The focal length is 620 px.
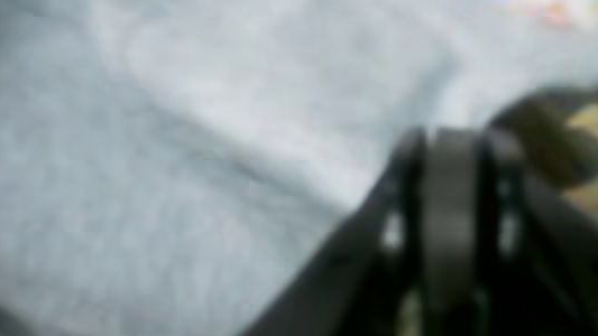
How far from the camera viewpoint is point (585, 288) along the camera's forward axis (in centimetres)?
7.2

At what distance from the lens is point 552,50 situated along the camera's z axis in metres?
0.200

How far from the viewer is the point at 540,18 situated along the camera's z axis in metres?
0.204

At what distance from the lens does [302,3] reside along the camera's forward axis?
22.2cm

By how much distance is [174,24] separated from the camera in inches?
8.69

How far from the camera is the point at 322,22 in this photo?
21.9 centimetres

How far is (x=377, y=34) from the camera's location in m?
0.214

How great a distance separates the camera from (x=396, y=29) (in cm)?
21.3

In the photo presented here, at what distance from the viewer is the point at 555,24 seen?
0.666ft
